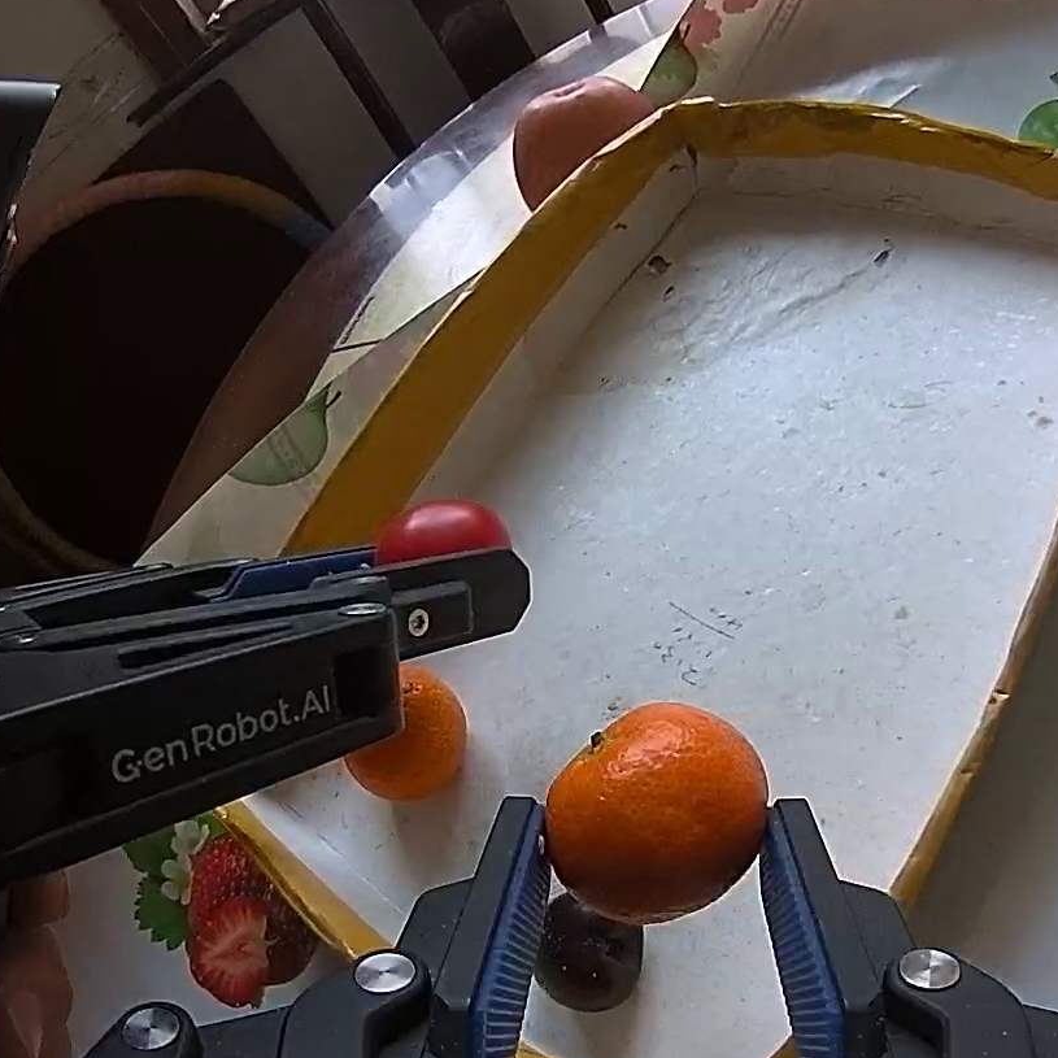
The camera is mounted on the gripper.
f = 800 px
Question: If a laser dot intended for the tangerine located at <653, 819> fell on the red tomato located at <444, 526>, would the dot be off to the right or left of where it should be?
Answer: left

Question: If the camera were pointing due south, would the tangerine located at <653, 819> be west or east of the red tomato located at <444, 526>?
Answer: west

